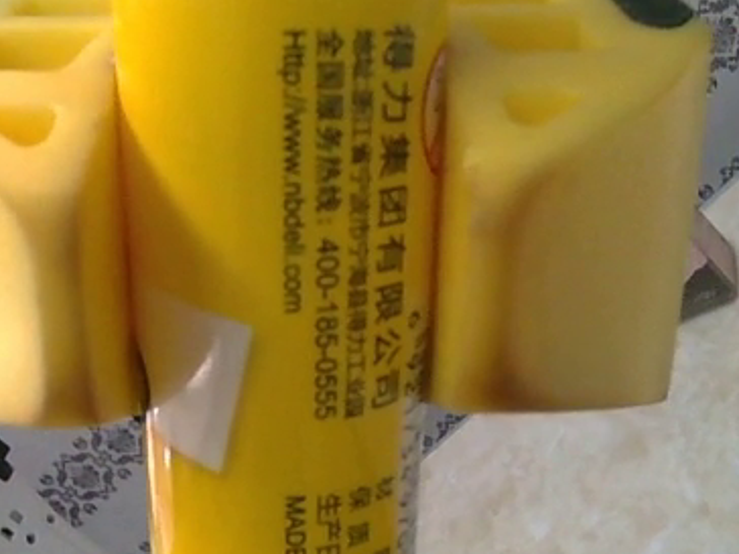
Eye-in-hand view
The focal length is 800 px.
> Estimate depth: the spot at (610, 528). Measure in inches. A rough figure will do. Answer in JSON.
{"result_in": 21}
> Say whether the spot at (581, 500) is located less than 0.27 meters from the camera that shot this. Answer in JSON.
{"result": false}
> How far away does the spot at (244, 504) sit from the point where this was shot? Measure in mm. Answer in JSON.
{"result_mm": 61}
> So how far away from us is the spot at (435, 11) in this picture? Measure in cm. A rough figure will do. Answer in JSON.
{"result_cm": 6}
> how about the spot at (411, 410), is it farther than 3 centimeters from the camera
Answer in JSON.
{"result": true}
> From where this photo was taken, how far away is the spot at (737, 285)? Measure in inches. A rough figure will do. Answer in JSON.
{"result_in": 24}
